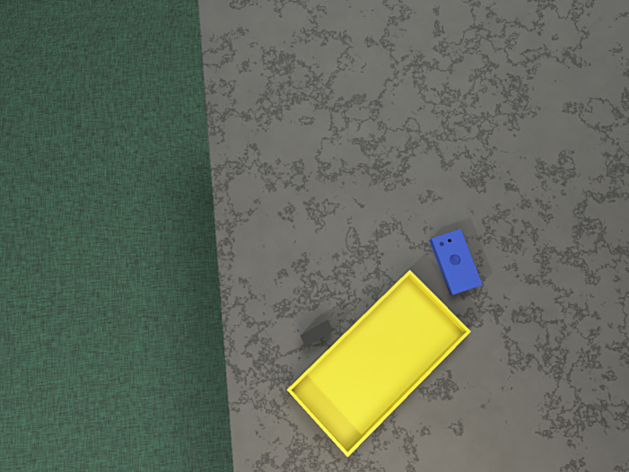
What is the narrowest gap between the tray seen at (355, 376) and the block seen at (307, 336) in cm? About 1.7 cm.
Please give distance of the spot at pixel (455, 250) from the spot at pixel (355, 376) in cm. About 28.9 cm.
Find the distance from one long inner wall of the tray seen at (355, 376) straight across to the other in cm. About 14.0 cm.
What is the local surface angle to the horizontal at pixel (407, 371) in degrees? About 0°.
